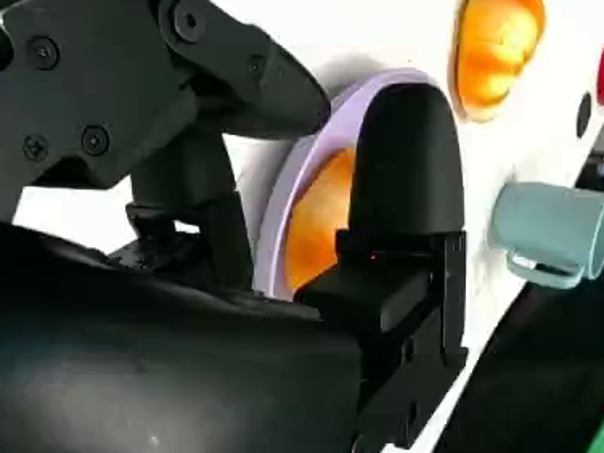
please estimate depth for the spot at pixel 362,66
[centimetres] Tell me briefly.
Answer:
From the viewpoint of this photo, the spot at pixel 362,66 is 34.7 cm away.
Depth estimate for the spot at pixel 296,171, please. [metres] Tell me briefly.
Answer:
Seen from the camera, the spot at pixel 296,171 lies at a depth of 0.289 m.
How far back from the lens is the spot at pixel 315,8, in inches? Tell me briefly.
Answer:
The depth of the spot at pixel 315,8 is 11.8 in.
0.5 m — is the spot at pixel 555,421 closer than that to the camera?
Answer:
No
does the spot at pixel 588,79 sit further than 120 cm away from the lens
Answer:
No
